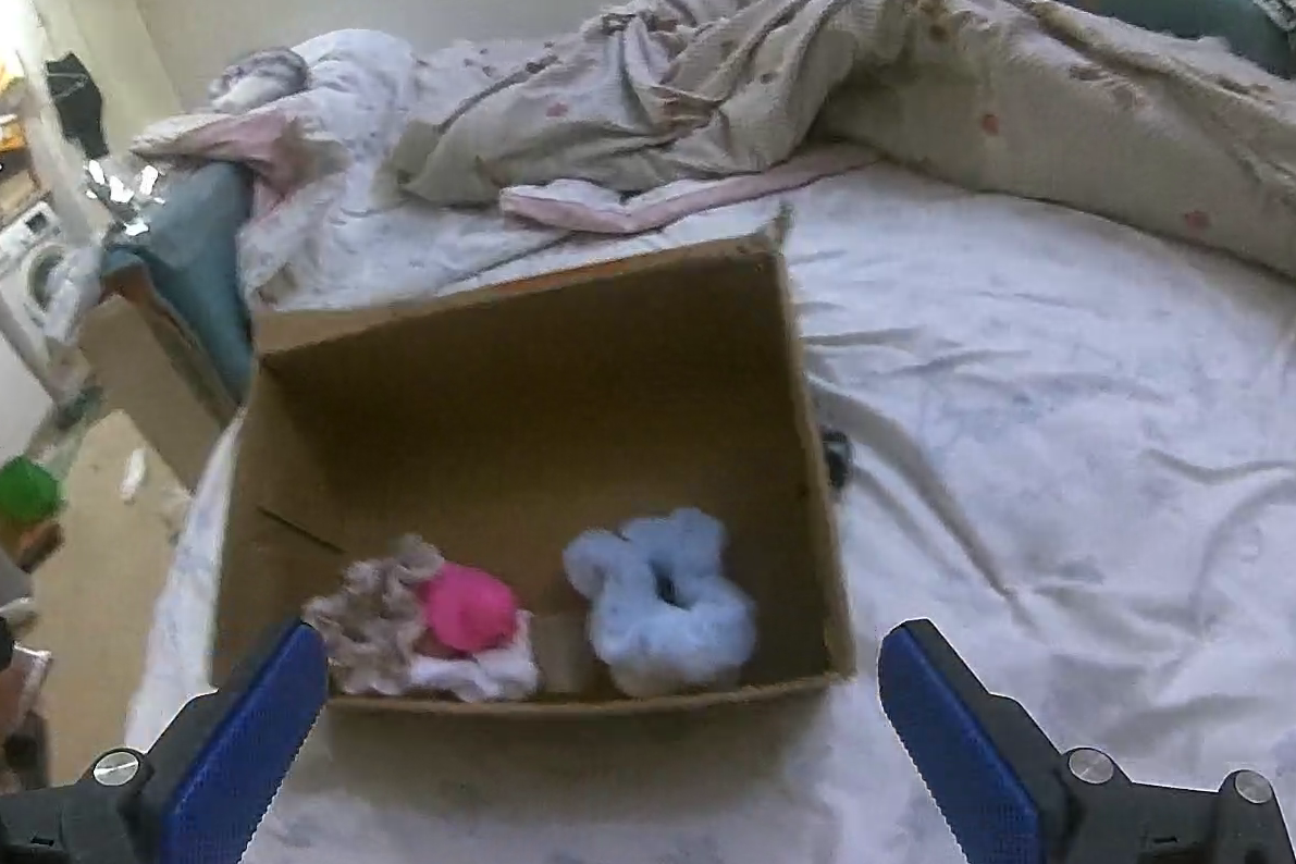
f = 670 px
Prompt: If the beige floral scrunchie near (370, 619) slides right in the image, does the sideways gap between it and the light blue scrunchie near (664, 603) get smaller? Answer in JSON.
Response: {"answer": "yes"}

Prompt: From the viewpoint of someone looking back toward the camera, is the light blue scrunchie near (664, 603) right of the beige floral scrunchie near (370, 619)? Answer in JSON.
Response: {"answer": "no"}

